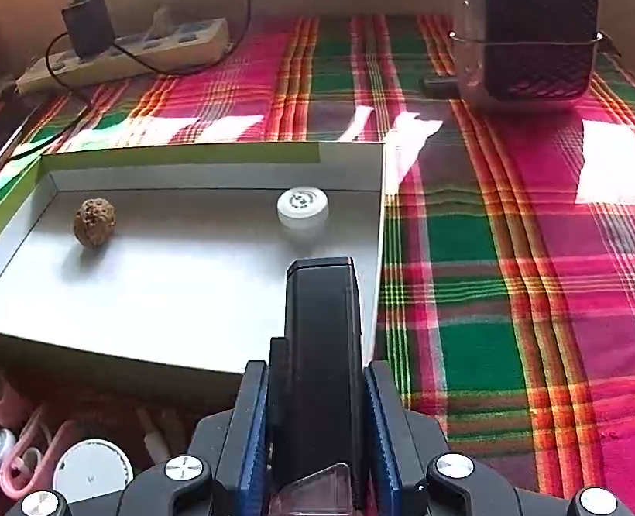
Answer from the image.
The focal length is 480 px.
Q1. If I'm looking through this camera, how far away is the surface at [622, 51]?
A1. About 48.8 centimetres

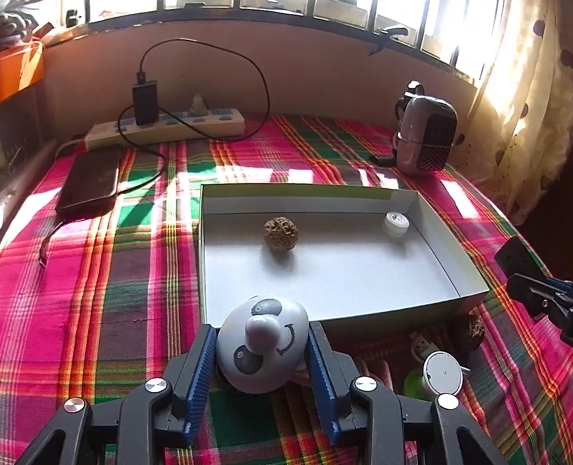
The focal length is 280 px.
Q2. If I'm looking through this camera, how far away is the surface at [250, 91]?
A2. About 49.9 centimetres

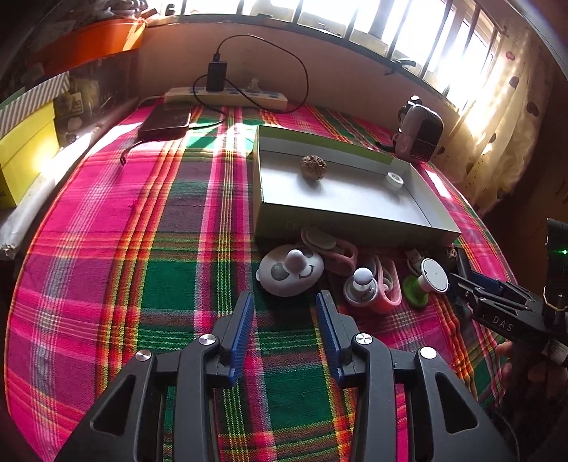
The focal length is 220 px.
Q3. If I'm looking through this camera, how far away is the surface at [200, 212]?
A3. About 17.4 centimetres

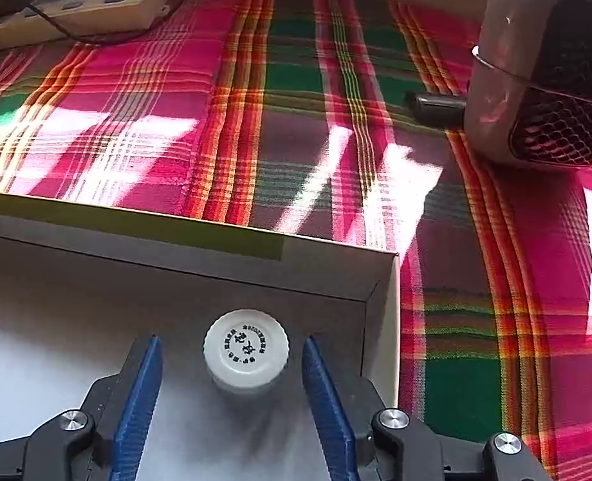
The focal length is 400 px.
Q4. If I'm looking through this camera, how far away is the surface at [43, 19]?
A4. About 24.7 centimetres

